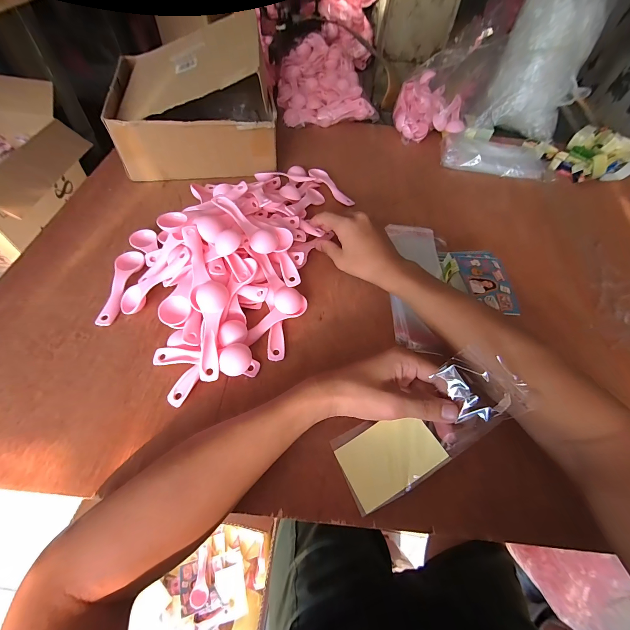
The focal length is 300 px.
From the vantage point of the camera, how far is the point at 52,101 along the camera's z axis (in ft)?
5.43

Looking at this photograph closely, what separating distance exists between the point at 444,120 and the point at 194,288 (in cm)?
62.8

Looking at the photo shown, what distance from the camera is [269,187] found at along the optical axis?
50.4 centimetres

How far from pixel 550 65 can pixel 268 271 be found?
759 mm

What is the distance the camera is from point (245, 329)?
13.57 inches

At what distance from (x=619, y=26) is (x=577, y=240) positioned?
2004 mm

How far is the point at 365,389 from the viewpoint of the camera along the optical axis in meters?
0.26

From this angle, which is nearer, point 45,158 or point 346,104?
point 346,104

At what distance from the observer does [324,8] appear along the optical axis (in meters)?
0.85

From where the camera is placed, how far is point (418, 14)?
0.78 m

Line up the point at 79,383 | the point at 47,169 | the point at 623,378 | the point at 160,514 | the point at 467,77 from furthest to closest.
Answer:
the point at 47,169
the point at 467,77
the point at 623,378
the point at 79,383
the point at 160,514

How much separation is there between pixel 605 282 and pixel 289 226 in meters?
0.49

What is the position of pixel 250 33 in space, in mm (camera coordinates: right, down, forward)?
(-108, -469, 492)

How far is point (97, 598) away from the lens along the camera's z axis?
18.8cm

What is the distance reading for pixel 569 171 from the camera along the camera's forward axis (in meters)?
0.62

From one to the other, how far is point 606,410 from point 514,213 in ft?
1.47

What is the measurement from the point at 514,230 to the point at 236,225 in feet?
1.56

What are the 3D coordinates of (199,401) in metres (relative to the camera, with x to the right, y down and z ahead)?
(-0.124, 0.092, 0.315)

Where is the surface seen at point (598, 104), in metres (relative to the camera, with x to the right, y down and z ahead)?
(1.562, -1.164, 1.629)

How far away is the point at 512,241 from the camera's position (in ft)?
1.66

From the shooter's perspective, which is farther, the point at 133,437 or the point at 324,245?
the point at 324,245

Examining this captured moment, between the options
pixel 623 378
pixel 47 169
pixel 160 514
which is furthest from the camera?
pixel 47 169
